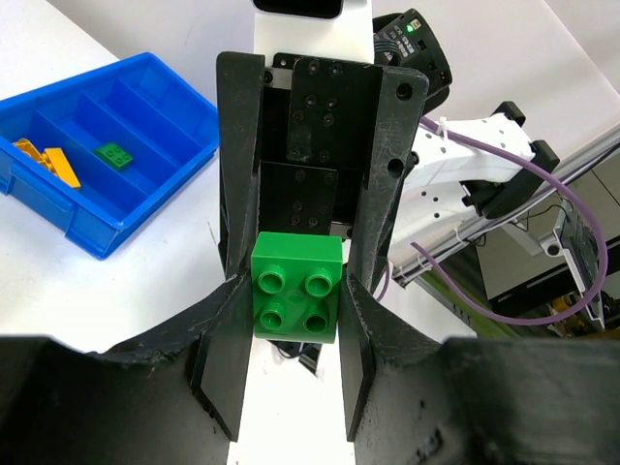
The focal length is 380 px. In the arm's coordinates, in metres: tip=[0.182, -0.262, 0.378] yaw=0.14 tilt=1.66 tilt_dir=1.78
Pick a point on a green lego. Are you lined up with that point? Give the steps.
Green lego: pixel (295, 281)
Where the gripper would land if lowered vertically: (294, 278)
Gap right in the image: about -0.005 m
Gap up in the image: about -0.010 m
Image right, in the arm's axes = (cos(yaw), sin(yaw)) = (cos(0.14), sin(0.14)) = (0.990, 0.140)
Image up, in the arm's axes = (-sin(yaw), cos(yaw)) = (-0.140, 0.990)
Move = gap right * image right + gap up * image up = -0.005 * (0.990, 0.140) + (-0.010) * (-0.140, 0.990) = (-0.004, -0.011) m
New position = tip + move = (0.182, -0.262) + (-0.004, -0.011) = (0.178, -0.273) m
Length of the move = sqrt((-0.004)^2 + (-0.011)^2) = 0.012 m
Lined up (within 0.02 m)? 0.012 < 0.02, so yes
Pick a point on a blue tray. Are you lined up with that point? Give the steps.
Blue tray: pixel (58, 218)
Where the gripper would land if lowered vertically: (294, 278)
Gap right in the image: about -0.129 m
Gap up in the image: about 0.247 m
Image right, in the arm's axes = (cos(yaw), sin(yaw)) = (cos(0.14), sin(0.14)) = (0.990, 0.140)
Image up, in the arm's axes = (-sin(yaw), cos(yaw)) = (-0.140, 0.990)
Move = gap right * image right + gap up * image up = -0.129 * (0.990, 0.140) + 0.247 * (-0.140, 0.990) = (-0.162, 0.226) m
New position = tip + move = (0.182, -0.262) + (-0.162, 0.226) = (0.020, -0.036) m
Length of the move = sqrt((-0.162)^2 + 0.226^2) = 0.278 m
Lined up (within 0.02 m)? 0.278 >= 0.02, so no
